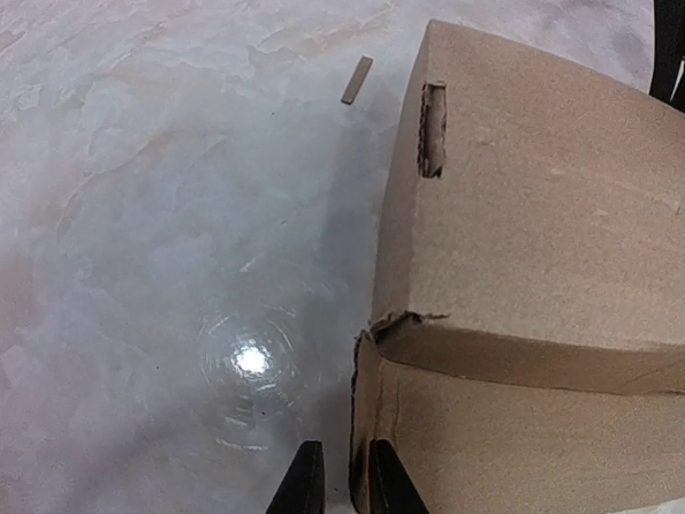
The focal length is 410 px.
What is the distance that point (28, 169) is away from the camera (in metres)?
0.137

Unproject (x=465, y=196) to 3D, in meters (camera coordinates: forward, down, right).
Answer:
(0.085, -0.013, 0.027)

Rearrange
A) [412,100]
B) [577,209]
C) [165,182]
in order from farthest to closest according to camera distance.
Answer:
[165,182]
[412,100]
[577,209]

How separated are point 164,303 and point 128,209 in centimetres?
4.0

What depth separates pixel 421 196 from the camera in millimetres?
84

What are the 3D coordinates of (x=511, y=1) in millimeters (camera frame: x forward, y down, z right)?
(200, -155, 104)

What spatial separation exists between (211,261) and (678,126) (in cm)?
17.0

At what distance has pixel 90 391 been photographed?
0.364ft

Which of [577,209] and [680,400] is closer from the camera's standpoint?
[577,209]

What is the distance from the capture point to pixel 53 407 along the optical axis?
0.352 feet

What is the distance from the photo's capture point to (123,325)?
120 mm

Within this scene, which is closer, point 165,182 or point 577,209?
point 577,209

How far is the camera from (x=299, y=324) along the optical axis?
0.411ft

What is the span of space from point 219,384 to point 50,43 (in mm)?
208

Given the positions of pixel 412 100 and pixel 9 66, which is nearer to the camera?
pixel 412 100

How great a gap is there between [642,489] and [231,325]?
0.165 m

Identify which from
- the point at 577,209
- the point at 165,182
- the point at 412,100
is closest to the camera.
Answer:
the point at 577,209

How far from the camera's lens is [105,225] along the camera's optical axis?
13.1 centimetres

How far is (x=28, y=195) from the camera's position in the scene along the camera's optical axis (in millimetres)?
133

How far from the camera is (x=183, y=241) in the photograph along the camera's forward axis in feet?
0.431

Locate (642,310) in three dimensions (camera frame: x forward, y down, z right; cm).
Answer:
(8.0, 1.3, 7.3)

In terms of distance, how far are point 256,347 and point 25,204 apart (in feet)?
0.378

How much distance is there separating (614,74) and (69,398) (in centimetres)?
30.7
